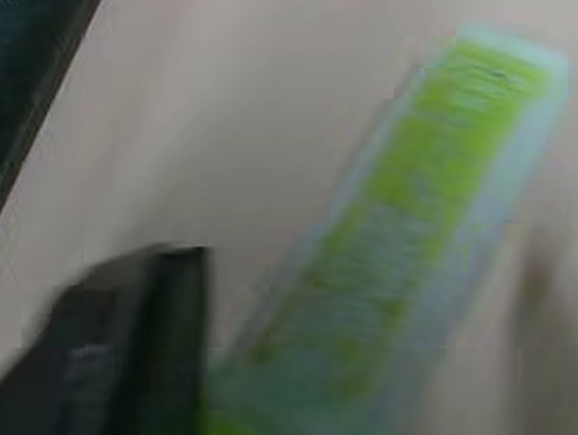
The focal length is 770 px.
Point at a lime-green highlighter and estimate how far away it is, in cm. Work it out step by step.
Pixel: (317, 391)
Endpoints: (261, 304), (424, 386)
Span in the image = √((424 - 261)² + (386 - 304)²) = 182 px
True span ≈ 2.5 cm
Depth = focal length · true span / span in the image = 770 · 2.5 / 182 = 10.6 cm
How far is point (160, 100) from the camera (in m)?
0.13
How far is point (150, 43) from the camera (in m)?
0.14
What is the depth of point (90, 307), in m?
0.07
